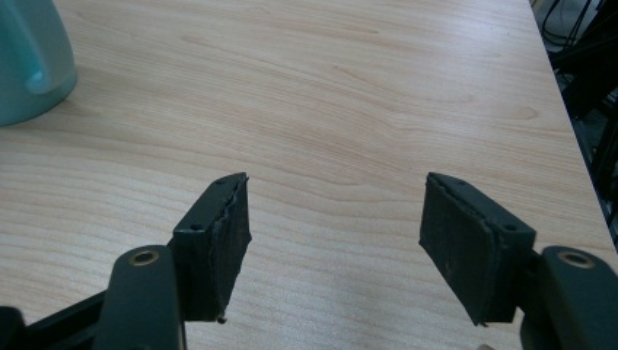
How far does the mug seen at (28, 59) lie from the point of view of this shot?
Close to 15.9 cm.
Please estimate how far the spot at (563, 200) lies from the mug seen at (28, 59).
They're about 28.9 cm apart.
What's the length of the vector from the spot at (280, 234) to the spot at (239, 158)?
Close to 5.1 cm.
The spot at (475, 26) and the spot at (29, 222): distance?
Around 33.6 cm.
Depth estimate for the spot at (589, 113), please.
Maybe 118.1 cm.
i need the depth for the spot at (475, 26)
Maybe 27.2 cm.
